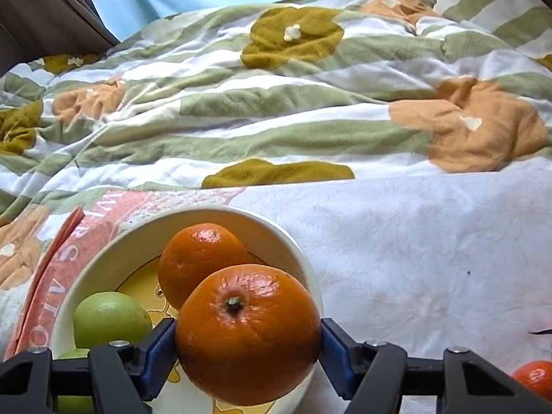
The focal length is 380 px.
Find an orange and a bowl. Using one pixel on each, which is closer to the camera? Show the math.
Orange: at (248, 328), depth: about 11.3 cm
Bowl: at (125, 266), depth: about 30.0 cm
Depths: 11.3 < 30.0
Closer to the camera: orange
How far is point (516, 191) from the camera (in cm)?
24.6
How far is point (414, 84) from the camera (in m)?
0.611
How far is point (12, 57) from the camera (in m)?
1.205
